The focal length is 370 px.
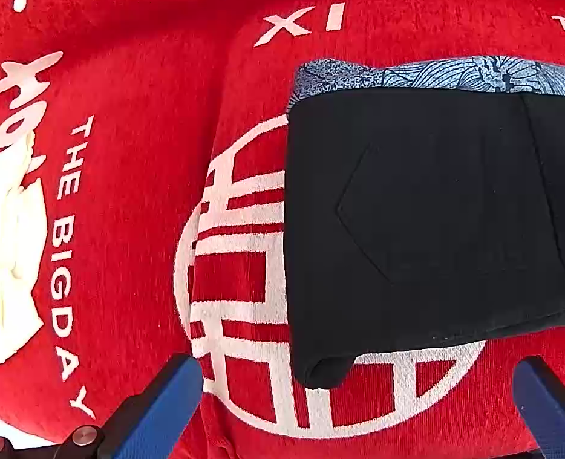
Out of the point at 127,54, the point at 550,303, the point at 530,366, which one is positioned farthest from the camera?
the point at 127,54

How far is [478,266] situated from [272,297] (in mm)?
164

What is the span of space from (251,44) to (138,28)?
0.163m

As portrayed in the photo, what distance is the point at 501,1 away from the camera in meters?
0.313

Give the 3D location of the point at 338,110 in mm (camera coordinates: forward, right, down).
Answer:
(231, 35, -78)

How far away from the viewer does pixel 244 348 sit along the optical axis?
301mm

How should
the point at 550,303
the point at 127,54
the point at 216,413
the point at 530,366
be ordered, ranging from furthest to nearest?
1. the point at 127,54
2. the point at 216,413
3. the point at 550,303
4. the point at 530,366

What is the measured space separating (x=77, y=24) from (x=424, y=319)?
1.699ft

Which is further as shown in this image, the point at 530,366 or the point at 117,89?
the point at 117,89

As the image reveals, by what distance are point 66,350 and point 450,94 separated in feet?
1.394

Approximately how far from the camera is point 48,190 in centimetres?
38.6

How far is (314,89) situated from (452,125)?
0.095 meters

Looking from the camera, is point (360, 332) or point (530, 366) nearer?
point (530, 366)

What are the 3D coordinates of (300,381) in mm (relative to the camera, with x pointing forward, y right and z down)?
(224, 9, 97)

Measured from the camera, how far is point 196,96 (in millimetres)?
398

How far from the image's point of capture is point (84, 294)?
0.344 metres

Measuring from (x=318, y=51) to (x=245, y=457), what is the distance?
417 millimetres

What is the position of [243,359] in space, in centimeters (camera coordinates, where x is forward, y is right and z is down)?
(30.1, -3.6, 10.9)

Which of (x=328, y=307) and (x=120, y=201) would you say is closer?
(x=328, y=307)

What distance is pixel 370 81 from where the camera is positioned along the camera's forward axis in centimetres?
22.9

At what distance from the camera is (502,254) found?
196 millimetres

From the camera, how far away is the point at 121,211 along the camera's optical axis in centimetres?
36.2

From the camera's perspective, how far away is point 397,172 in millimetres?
217
